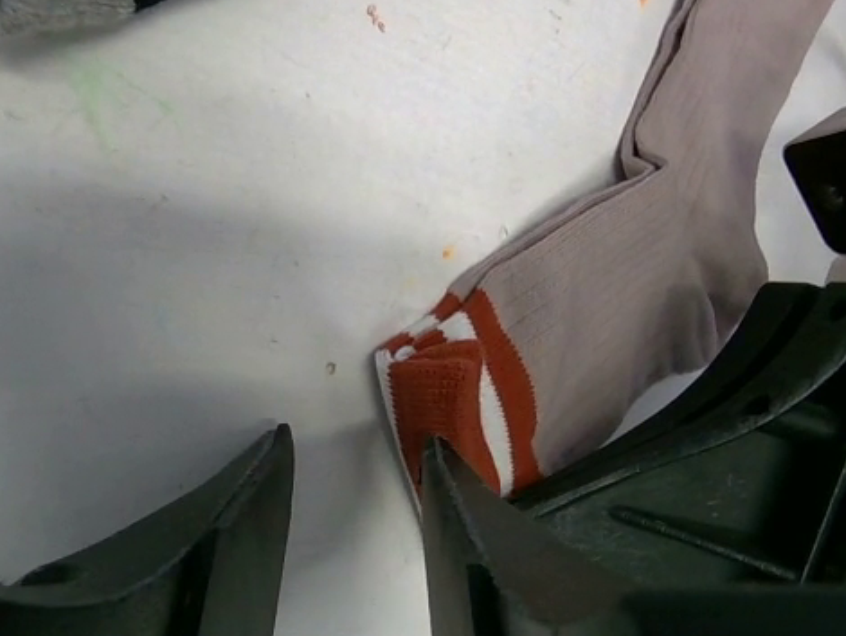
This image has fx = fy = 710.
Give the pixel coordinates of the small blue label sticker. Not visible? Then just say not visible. not visible
sideways move needed to align with the pink sock near (656, 253)? I need it in centimeters. Not visible? Then just say not visible. 9.4 cm right
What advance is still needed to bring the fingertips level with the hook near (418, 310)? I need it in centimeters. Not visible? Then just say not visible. not visible
